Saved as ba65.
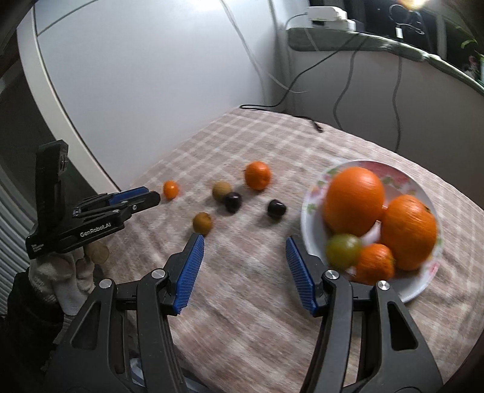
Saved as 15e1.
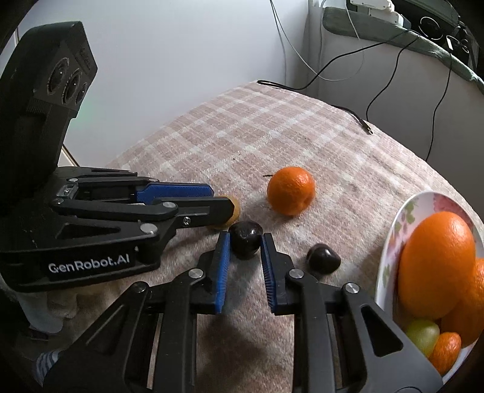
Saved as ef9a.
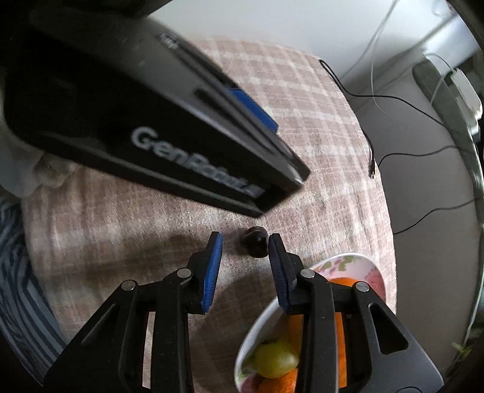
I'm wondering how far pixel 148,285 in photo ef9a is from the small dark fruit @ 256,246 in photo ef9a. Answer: approximately 0.08m
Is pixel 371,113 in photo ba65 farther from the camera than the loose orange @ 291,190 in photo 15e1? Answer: yep
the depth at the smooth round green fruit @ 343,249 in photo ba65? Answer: approximately 0.13m
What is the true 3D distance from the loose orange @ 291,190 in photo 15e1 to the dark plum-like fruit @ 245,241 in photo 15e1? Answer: approximately 0.05m
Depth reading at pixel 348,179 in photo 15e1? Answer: approximately 0.16m
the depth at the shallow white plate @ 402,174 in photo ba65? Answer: approximately 0.18m
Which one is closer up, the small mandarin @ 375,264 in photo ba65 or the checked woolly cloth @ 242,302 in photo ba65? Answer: the small mandarin
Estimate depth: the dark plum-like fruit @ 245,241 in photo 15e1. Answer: approximately 0.12m
